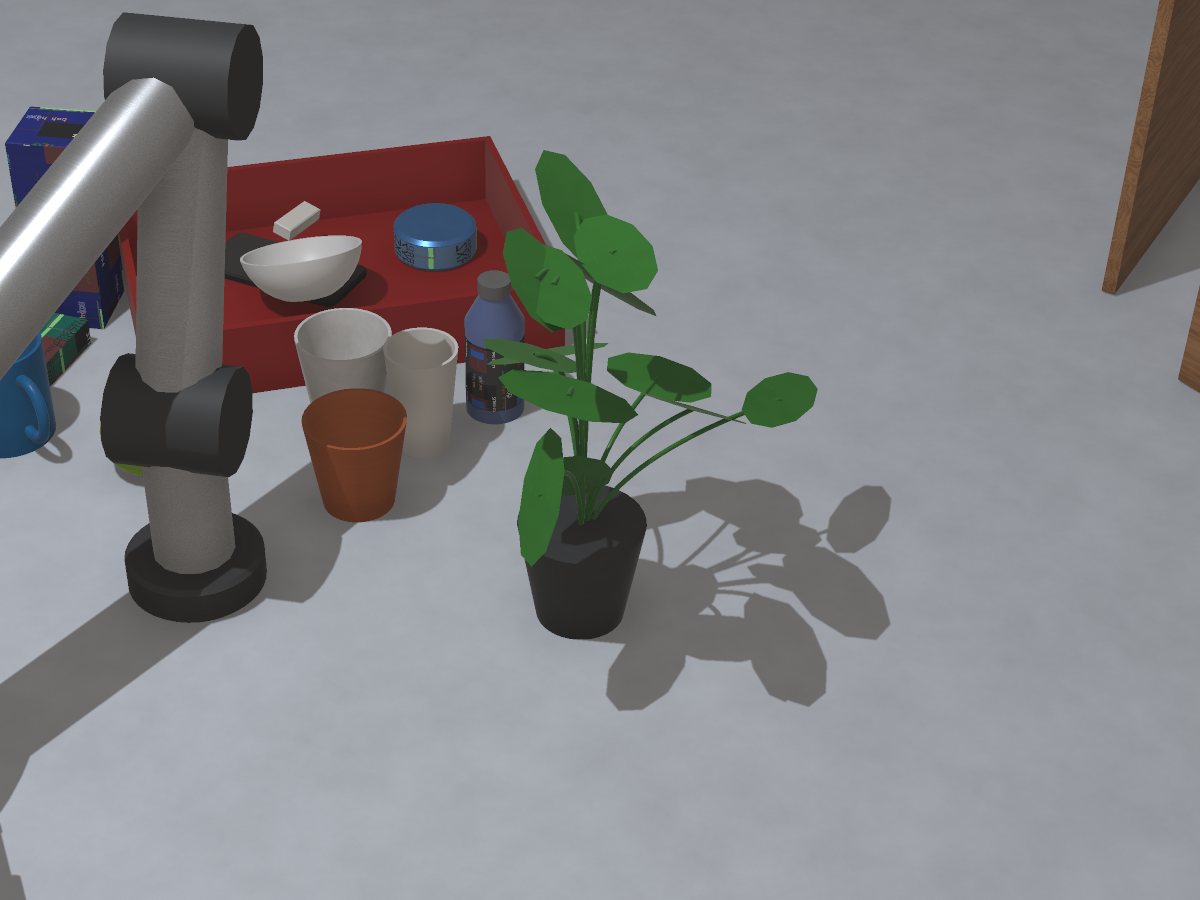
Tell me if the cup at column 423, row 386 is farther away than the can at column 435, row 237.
No.
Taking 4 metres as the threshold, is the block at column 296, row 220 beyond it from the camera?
No.
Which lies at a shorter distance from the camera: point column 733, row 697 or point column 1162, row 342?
Point column 733, row 697.
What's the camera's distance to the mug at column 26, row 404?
1.85 metres.
